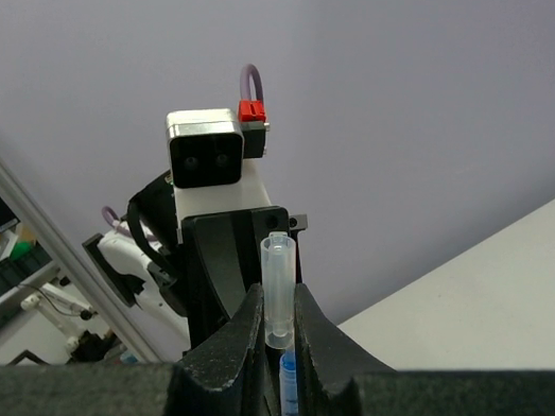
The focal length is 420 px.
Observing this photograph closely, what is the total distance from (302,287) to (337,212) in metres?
0.645

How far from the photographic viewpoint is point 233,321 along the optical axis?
0.342ft

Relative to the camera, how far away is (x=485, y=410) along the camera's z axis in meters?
0.031

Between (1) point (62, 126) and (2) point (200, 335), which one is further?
(1) point (62, 126)

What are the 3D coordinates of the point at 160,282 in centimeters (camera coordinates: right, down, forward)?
(-10.9, 7.0, 38.8)

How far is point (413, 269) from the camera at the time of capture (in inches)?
31.72

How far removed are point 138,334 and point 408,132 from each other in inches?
24.72

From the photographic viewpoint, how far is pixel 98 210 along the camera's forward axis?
746 mm

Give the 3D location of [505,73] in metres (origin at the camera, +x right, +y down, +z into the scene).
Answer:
(0.399, -0.234, 0.730)

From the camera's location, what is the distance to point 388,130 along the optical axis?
742 millimetres

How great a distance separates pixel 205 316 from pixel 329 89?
57.0 cm

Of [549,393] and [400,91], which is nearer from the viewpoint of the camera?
[549,393]

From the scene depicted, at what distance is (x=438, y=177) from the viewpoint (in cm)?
76.7

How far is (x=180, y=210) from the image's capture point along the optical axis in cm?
25.1

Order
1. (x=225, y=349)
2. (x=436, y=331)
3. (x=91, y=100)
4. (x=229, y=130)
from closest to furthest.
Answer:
(x=225, y=349) → (x=229, y=130) → (x=436, y=331) → (x=91, y=100)

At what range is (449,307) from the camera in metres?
0.647

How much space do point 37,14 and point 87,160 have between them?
23.2 centimetres
